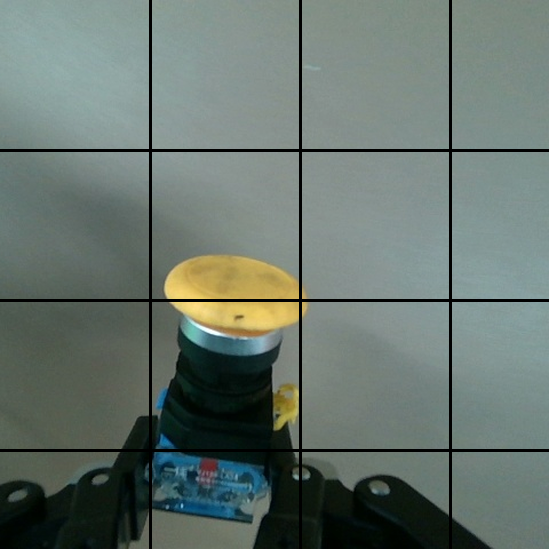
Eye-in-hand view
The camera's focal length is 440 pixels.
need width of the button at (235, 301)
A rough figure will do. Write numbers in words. Four centimetres
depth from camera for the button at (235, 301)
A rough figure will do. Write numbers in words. Twelve centimetres
